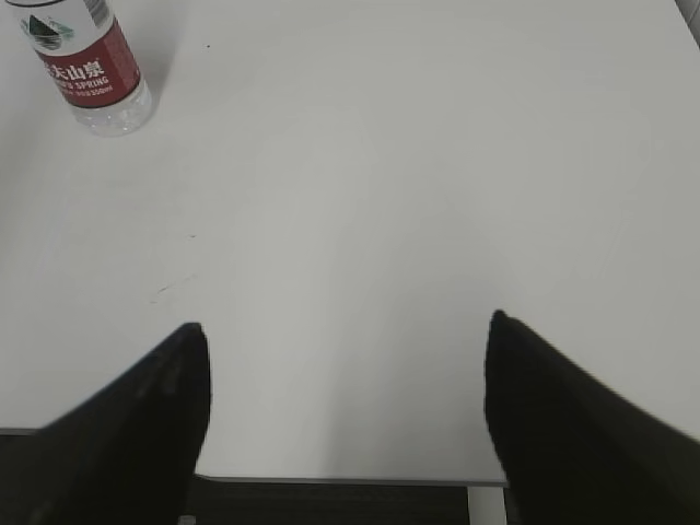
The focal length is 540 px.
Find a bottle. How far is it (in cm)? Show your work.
Pixel: (77, 35)
Endpoints: (51, 76), (123, 34)
Size in the image = sqrt((123 - 51)^2 + (76 - 34)^2) = 83 px
Physical size: about 6.1 cm
Depth = focal length * physical size / size in the image = 540 * 6.1 / 83 = 39.7 cm
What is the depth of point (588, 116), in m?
0.44
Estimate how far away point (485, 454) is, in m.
0.30
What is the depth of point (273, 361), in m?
0.34
